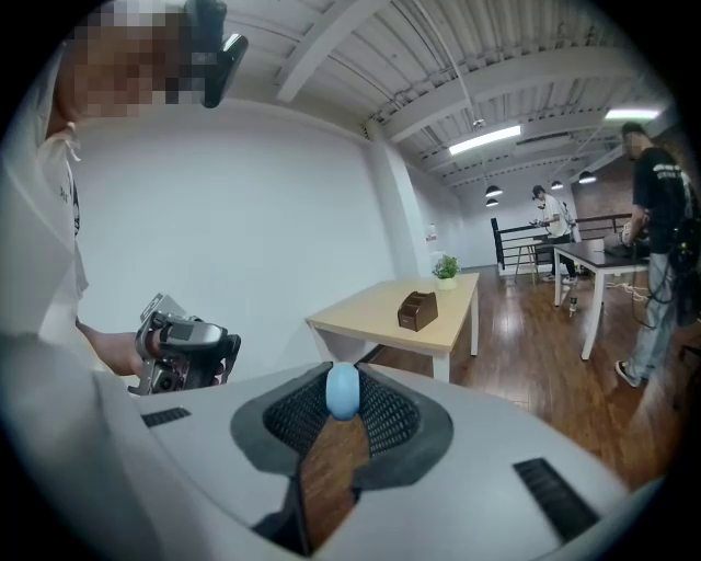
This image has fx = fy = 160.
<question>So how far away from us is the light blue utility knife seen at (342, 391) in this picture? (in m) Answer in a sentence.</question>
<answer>The light blue utility knife seen at (342, 391) sits 0.09 m from the camera.</answer>
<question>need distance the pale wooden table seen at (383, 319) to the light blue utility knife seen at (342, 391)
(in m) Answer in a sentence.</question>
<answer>The distance of the pale wooden table seen at (383, 319) from the light blue utility knife seen at (342, 391) is about 0.77 m.</answer>
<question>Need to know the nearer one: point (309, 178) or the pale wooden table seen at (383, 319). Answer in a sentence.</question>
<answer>Comparing point (309, 178) with the pale wooden table seen at (383, 319), the nearer to the camera is the pale wooden table seen at (383, 319).</answer>
